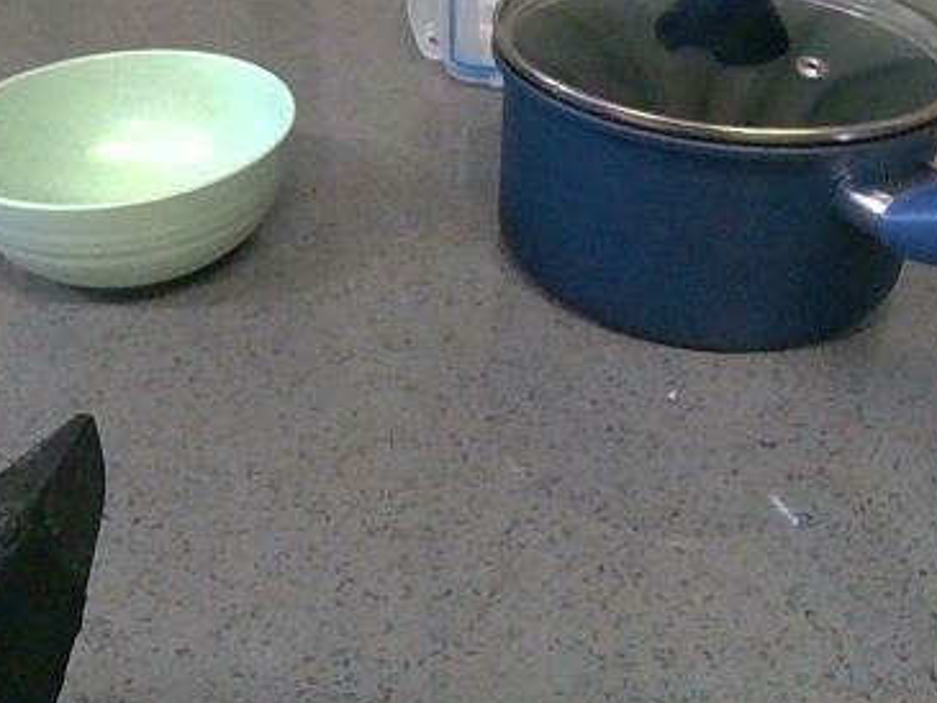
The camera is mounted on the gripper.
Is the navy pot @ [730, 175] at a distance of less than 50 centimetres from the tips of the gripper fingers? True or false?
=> True
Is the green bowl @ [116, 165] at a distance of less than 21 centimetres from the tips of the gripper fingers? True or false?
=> False
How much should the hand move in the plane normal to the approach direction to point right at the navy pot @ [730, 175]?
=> 8.8 centimetres right, 7.9 centimetres down
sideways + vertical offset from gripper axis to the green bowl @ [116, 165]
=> 14.2 centimetres left, 13.6 centimetres down
